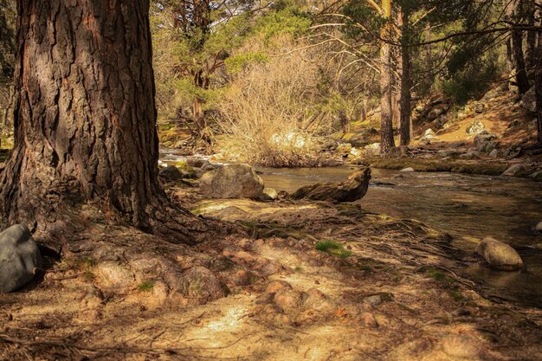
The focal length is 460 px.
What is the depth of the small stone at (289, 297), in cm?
271.9
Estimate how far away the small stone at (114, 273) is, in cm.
282.6
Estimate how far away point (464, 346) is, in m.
2.223
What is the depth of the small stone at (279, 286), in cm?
289.8
